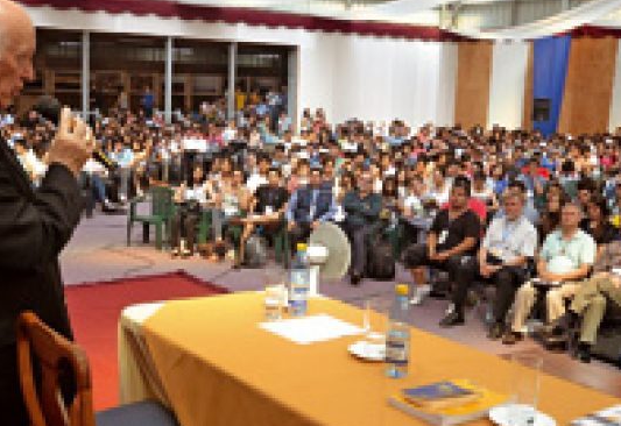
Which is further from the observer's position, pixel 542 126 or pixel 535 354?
pixel 542 126

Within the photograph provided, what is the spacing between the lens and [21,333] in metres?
1.55

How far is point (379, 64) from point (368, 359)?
15055mm

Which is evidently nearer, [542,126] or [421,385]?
[421,385]

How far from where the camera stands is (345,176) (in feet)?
25.7

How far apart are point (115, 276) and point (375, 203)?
2474 mm

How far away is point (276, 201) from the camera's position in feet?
24.7

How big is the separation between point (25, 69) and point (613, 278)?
4100 millimetres

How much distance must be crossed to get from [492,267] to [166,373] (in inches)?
134

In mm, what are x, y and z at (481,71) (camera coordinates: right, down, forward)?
(4154, -3434, 17811)

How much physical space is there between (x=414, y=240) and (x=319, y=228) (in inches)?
63.0

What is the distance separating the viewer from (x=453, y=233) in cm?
582

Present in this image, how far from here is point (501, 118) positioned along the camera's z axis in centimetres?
1790

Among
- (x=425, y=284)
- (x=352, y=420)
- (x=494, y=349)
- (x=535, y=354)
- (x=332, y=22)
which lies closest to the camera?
(x=352, y=420)

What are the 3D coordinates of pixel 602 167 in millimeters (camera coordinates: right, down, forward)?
(4011, -632, 10101)

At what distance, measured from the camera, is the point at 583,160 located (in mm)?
10372

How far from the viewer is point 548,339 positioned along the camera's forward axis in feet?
16.1

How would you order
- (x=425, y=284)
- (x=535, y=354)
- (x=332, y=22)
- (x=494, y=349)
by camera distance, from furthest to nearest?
(x=332, y=22)
(x=425, y=284)
(x=494, y=349)
(x=535, y=354)

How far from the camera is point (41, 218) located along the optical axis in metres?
1.50

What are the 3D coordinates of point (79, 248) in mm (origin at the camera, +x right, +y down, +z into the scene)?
(-2410, 370, 7711)

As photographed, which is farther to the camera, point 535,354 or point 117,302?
point 117,302

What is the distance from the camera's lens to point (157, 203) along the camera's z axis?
25.7 feet

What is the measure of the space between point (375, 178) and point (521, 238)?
292 cm
